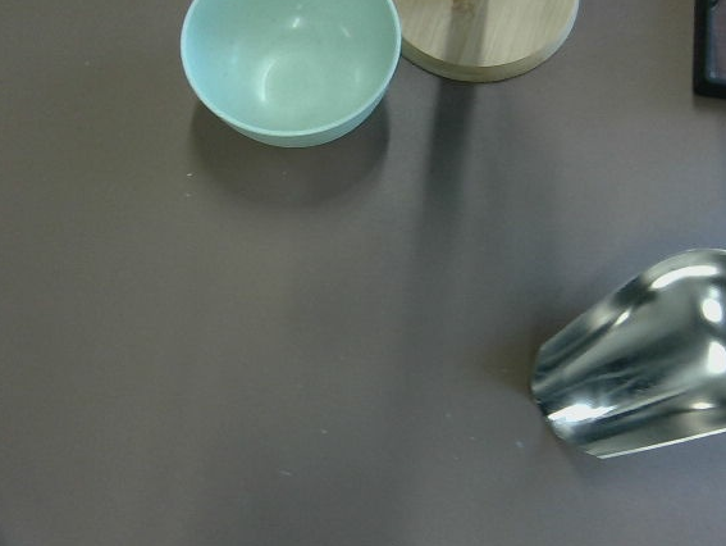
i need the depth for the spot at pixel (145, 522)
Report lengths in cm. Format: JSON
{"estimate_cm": 34.8}
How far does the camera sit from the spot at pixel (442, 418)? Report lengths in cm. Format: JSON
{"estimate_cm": 35.5}
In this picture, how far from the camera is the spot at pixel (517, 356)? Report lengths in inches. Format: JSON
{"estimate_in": 14.3}
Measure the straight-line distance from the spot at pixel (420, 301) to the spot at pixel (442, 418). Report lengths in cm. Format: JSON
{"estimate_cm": 7.2}
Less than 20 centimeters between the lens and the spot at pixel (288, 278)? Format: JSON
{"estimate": false}
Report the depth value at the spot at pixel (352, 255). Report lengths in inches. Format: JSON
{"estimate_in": 15.1}
